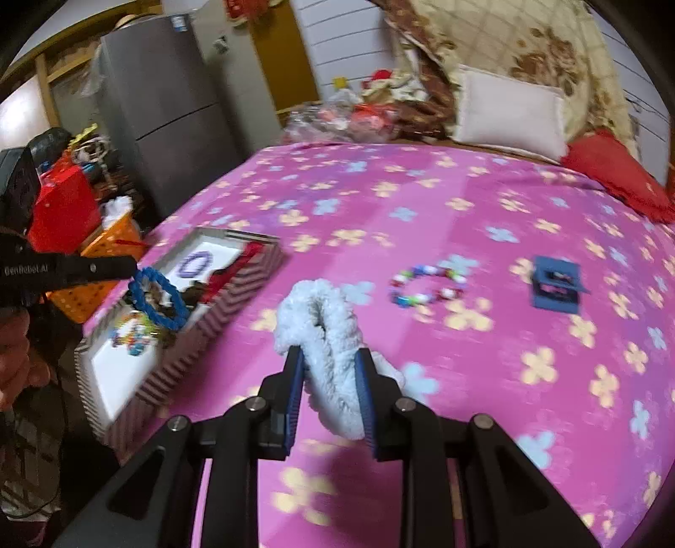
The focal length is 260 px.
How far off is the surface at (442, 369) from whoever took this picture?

Roughly 18.3 cm.

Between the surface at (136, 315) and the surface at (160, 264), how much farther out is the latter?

Looks like 5.1 cm.

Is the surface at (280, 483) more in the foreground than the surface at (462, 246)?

yes

